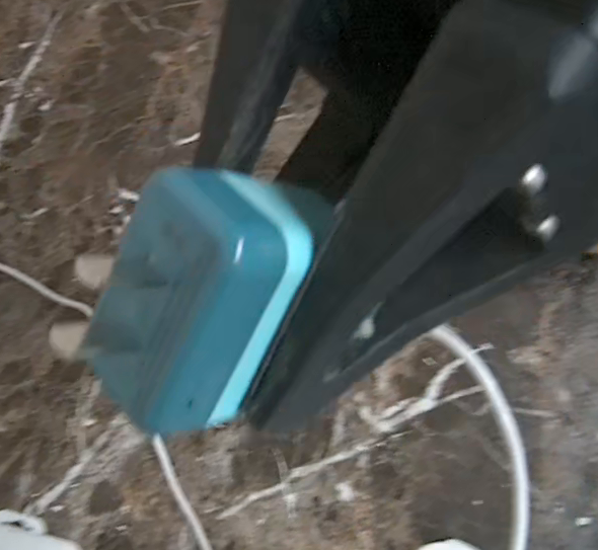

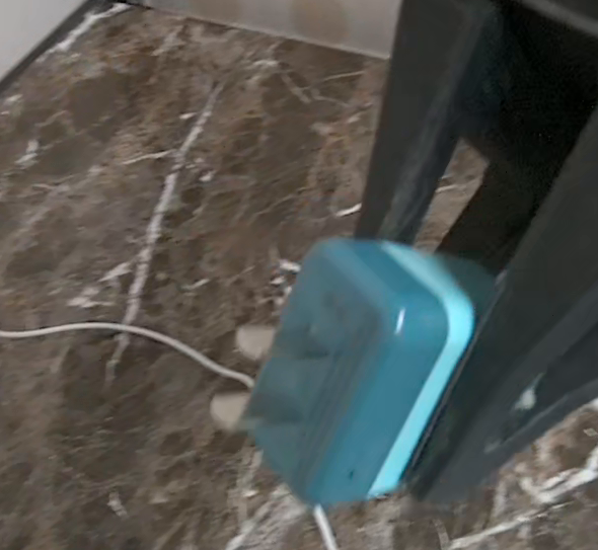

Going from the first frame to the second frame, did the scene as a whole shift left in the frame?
no
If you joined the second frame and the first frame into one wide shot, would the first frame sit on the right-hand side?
yes
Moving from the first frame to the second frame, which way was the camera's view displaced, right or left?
left
